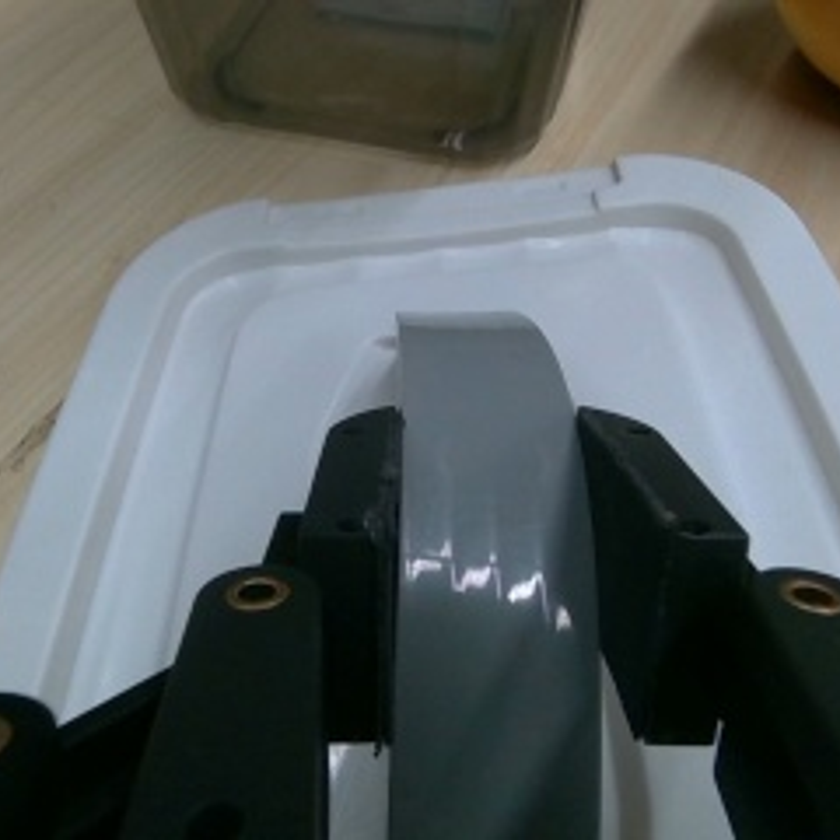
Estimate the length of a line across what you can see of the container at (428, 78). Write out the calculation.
True span ≈ 12.0 cm
Edges: (169, 80), (561, 80)
Span in pixels = 561 − 169 = 392 px
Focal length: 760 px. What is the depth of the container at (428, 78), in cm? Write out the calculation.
Depth = focal length × true span ÷ span in pixels = 760 × 12.0 ÷ 392 = 23.3 cm
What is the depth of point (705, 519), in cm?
7.7
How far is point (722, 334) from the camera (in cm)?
18.5
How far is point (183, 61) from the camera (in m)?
0.228
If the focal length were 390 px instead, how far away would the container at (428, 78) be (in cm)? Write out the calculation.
Depth = focal length × true span ÷ span in pixels = 390 × 12.0 ÷ 392 = 11.9 cm
